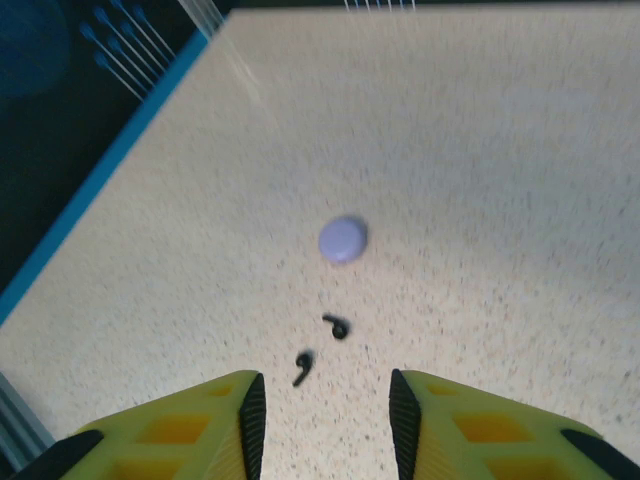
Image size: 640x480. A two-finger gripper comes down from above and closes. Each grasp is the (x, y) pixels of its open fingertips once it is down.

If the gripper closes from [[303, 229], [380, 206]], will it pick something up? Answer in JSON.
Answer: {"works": false, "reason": "slips"}

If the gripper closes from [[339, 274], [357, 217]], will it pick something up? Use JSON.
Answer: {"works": true}

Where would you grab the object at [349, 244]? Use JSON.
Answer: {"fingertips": [[317, 264], [371, 225]]}

